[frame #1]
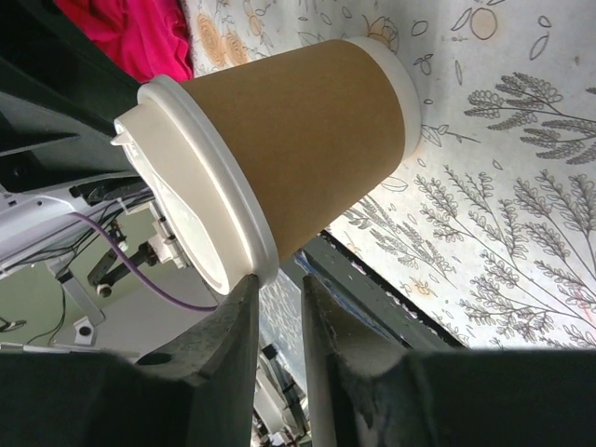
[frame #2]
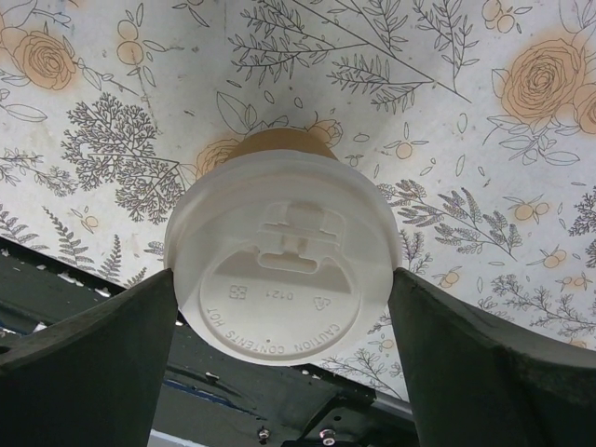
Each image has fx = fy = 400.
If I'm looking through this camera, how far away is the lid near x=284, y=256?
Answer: About 0.138 m
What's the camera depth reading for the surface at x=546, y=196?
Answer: About 0.247 m
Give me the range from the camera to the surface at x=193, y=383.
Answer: About 0.309 m
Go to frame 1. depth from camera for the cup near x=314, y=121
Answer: About 0.138 m
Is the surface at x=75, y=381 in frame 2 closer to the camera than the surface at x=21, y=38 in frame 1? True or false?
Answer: True
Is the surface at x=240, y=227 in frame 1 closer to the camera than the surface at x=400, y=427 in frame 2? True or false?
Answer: True
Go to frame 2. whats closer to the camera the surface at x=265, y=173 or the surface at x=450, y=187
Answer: The surface at x=265, y=173
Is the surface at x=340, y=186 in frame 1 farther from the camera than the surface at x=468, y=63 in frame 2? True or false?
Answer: False
